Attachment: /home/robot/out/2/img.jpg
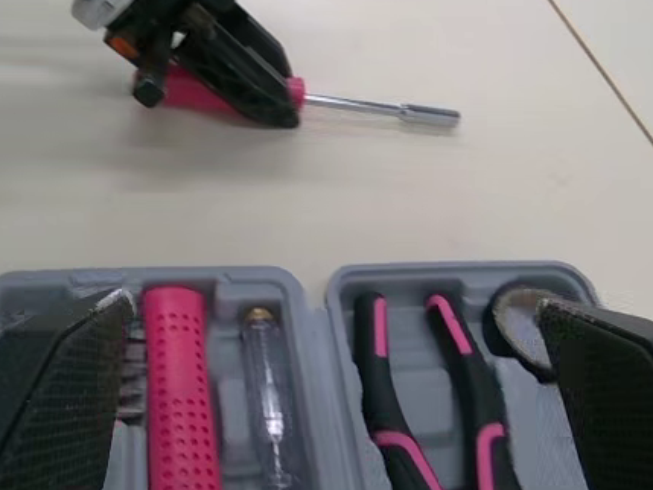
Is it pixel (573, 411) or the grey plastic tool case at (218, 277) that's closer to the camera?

pixel (573, 411)

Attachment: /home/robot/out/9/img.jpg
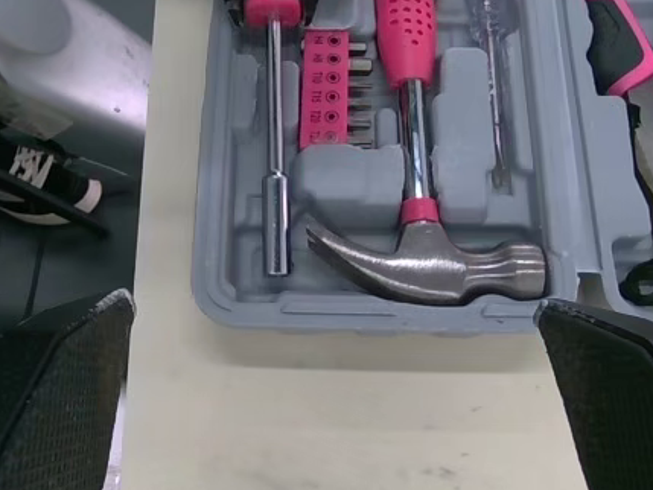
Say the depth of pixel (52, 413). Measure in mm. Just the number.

66

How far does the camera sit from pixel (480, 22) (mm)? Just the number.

224

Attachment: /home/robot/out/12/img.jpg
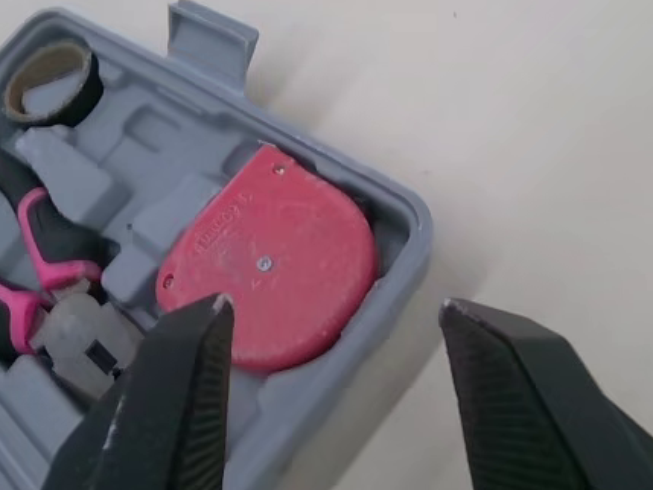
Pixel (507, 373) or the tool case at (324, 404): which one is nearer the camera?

pixel (507, 373)

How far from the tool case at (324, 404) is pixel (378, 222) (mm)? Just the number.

52

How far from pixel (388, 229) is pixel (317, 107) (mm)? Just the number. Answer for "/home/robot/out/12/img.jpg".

61

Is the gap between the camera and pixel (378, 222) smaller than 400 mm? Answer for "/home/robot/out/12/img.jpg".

yes

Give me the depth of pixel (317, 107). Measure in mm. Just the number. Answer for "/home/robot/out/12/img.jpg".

204

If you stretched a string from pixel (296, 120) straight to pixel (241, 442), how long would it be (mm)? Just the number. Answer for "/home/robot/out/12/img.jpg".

108

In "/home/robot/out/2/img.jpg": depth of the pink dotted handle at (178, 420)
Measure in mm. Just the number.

188

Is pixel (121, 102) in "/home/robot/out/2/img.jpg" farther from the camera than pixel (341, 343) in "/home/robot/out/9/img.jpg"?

yes

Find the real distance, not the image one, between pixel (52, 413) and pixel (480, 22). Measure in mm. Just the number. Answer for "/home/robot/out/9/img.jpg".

207

